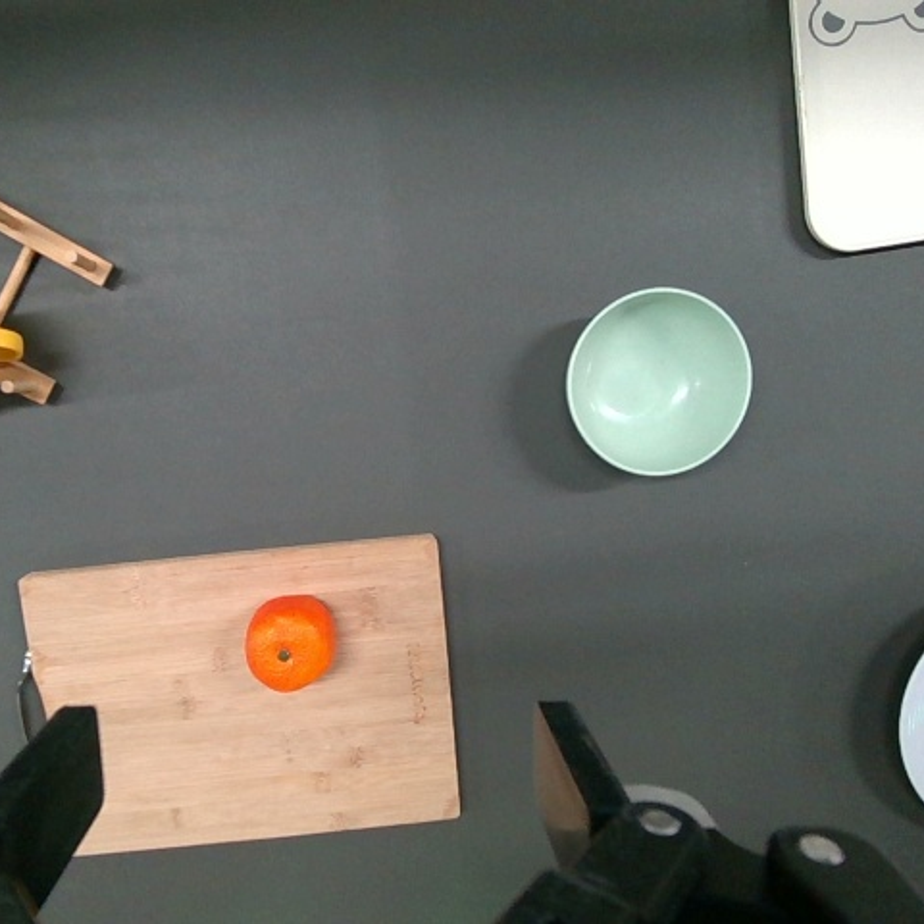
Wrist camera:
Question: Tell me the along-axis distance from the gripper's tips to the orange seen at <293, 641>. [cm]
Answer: 36.6cm.

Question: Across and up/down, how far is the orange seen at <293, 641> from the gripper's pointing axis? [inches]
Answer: 1.7in left, 3.7in down.

